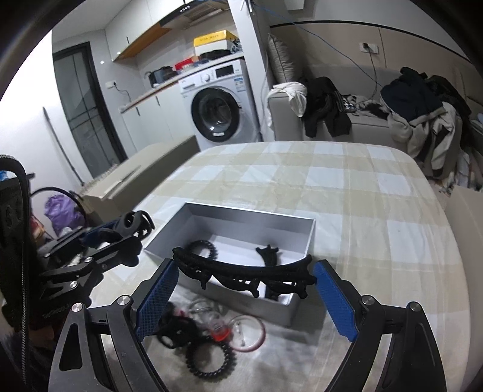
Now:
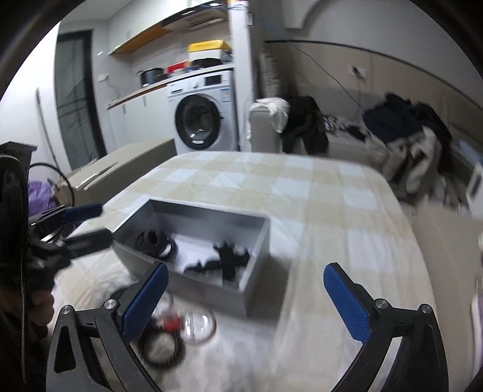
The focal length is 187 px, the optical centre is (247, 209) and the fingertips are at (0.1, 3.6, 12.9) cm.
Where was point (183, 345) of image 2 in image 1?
[233, 354]
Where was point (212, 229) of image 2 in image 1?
[253, 231]
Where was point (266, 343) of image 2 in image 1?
[314, 348]
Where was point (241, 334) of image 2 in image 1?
[291, 340]
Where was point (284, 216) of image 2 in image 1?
[322, 208]
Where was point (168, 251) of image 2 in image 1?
[208, 256]
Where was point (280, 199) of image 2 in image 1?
[315, 190]
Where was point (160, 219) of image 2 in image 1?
[197, 223]
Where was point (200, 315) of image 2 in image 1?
[249, 324]
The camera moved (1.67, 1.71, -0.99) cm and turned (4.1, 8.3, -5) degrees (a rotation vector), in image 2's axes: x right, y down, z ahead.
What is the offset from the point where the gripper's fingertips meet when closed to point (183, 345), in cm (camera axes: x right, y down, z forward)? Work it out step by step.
In image 1: (233, 354)
Lens distortion: significant, but it mostly cancels in the depth
Corrected for the turn = (233, 354) rotated by (-4.1, -8.3, 5) degrees = (189, 378)
Disparity in y = 378 - 345 = 33 px
Pixels from centre = 378 - 209 = 169 px
Depth = (focal length · move down - pixels from centre · move ahead) / disparity = (187 · 1.71 - 169 · (-0.99)) / 33 = (319.77 - (-167.31)) / 33 = 487.08 / 33 = 14.8 cm
Right of the camera ≈ -6.6 cm
Down from the camera ≈ 14.2 cm
From the fingertips = (right, down, depth) - fingertips = (-6.6, 14.2, 14.8) - (0.1, 3.6, 12.9) = (-6.7, 10.6, 1.9) cm
Would closing now pinch that exact spot? no
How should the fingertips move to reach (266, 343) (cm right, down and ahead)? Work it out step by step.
In image 1: (314, 348)
Lens distortion: too large to triangulate
Depth by eye ≈ 14.6 cm
Right of the camera ≈ 1.8 cm
Down from the camera ≈ 13.0 cm
From the fingertips = (right, down, depth) - fingertips = (1.8, 13.0, 14.6) - (0.1, 3.6, 12.9) = (1.7, 9.4, 1.7) cm
Would closing now pinch that exact spot? no
